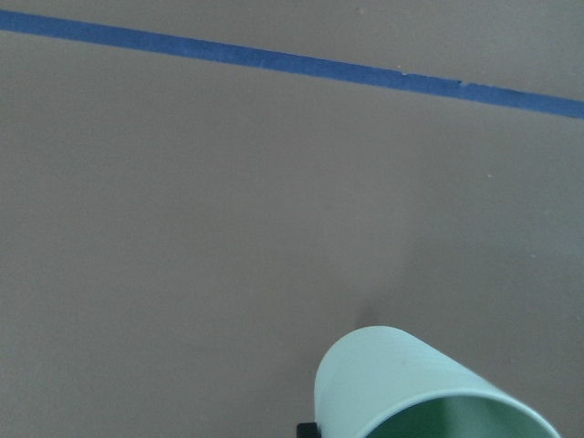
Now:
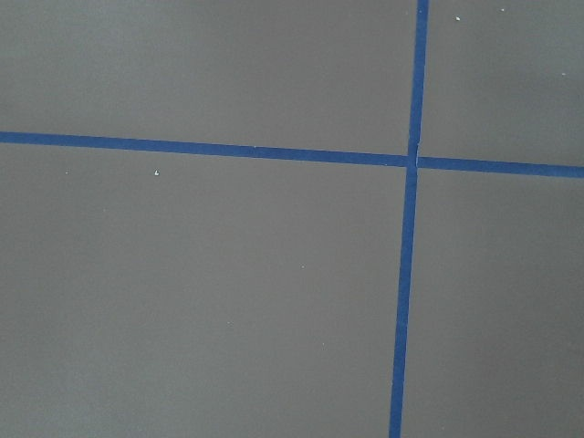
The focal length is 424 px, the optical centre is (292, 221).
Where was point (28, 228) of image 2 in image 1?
out of view
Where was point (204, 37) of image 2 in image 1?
out of view
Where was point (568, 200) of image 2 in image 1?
[204, 100]
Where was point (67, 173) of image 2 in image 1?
out of view
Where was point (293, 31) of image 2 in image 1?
out of view
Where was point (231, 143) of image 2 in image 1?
out of view
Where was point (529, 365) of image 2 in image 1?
[119, 374]
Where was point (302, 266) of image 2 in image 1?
out of view
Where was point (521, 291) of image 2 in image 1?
[112, 249]
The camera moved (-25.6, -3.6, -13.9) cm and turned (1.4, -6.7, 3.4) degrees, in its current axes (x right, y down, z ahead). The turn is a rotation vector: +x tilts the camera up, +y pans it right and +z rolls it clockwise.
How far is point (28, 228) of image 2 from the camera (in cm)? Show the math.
In image 1: out of view, so can't triangulate
Depth ≈ 37.9 cm
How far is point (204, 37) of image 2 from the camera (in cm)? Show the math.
In image 1: out of view, so can't triangulate
Depth ≈ 37.7 cm
